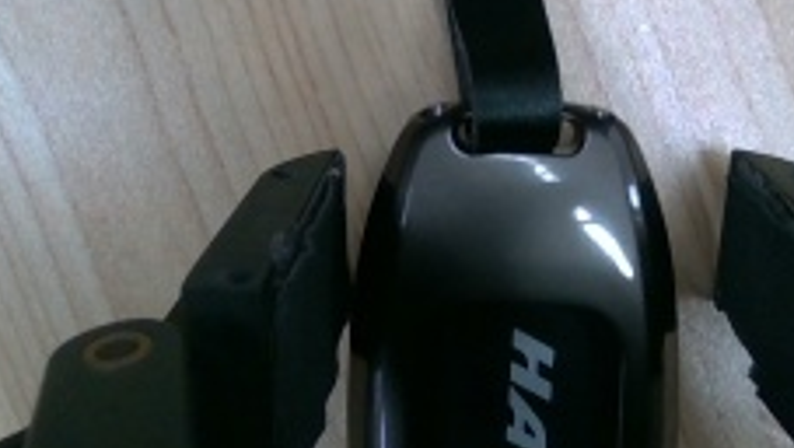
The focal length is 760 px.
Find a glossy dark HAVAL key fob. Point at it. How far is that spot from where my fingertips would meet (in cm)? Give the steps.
Where the fingertips would meet: pixel (531, 208), depth ~ 11.2 cm
Glossy dark HAVAL key fob: pixel (512, 400), depth ~ 9.3 cm
Ahead = object depth - fingertip depth = 9.3 - 11.2 = -1.9 cm
Right of the fingertips ~ -0.4 cm
Down from the fingertips ~ 2.3 cm
Straight-line distance = sqrt(ahead**2 + right**2 + down**2) = sqrt((-1.9)**2 + (-0.4)**2 + 2.3**2) = 3.0 cm
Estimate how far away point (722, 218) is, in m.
0.109
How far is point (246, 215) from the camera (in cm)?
7.7
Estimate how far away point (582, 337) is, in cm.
9.1
